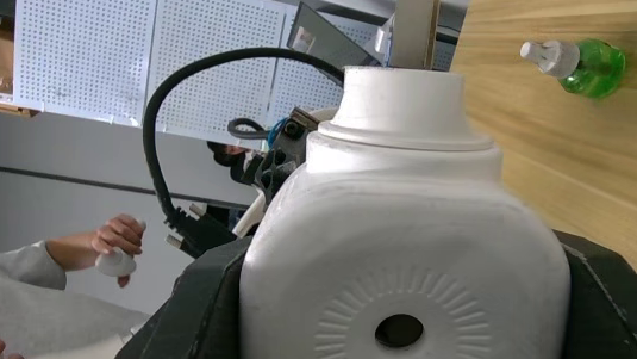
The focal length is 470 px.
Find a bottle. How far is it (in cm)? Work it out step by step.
Position in the image: (587, 67)
Endpoints: (520, 50), (622, 75)
Apparent span = √((622 - 520)² + (75 - 50)²) = 105 px
Physical span ≈ 8.1 cm
Distance from the camera = focal length × physical span / apparent span = 470 × 8.1 / 105 = 36.3 cm
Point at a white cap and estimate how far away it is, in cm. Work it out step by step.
Position in the image: (556, 57)
Endpoints: (528, 59), (579, 59)
Apparent span = 579 - 528 = 51 px
Physical span ≈ 4.0 cm
Distance from the camera = focal length × physical span / apparent span = 470 × 4.0 / 51 = 36.9 cm
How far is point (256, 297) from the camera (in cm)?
7.3
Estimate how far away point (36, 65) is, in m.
1.373
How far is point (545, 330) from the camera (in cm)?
7.5
